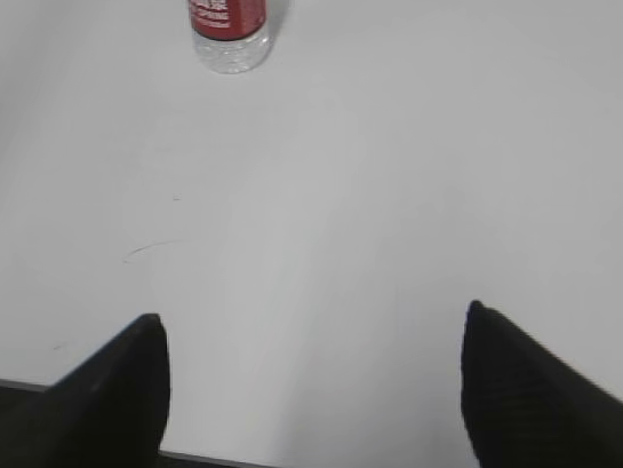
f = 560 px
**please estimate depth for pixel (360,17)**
51.2 centimeters

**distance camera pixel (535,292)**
36.1 centimeters

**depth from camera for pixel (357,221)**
39.2 centimeters

